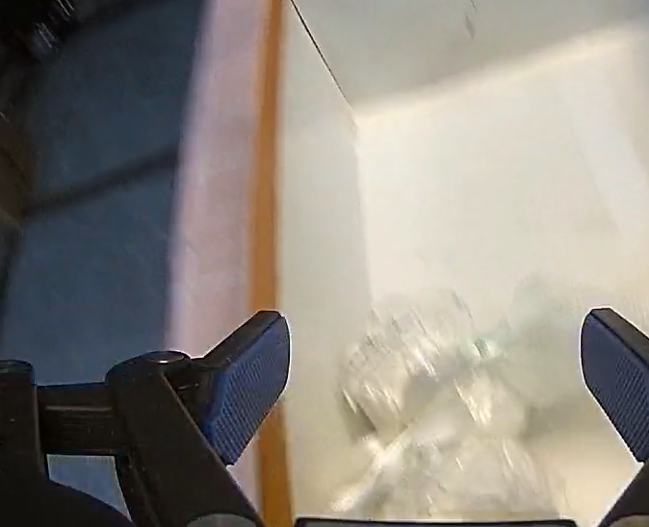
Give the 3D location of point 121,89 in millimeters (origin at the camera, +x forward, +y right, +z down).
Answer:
(1894, -571, -460)

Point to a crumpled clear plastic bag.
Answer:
(434, 380)

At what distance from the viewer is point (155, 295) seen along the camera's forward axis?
56.14 inches

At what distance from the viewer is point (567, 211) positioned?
1.078 ft

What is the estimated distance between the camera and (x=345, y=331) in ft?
0.981

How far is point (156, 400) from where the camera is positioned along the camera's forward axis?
95 millimetres

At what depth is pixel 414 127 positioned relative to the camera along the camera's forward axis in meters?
0.396

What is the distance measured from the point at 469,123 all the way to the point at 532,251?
0.299 feet

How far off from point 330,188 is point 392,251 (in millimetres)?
49

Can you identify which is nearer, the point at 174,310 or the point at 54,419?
the point at 54,419

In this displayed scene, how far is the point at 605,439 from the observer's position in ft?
0.866

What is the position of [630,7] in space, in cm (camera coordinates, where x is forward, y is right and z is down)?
(35.1, 16.7, -14.0)

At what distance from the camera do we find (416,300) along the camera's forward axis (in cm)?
34.2

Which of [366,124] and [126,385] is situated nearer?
[126,385]

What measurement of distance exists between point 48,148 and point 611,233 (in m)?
1.845

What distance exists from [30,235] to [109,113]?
39.3cm

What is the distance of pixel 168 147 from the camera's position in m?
1.657

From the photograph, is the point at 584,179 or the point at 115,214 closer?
the point at 584,179
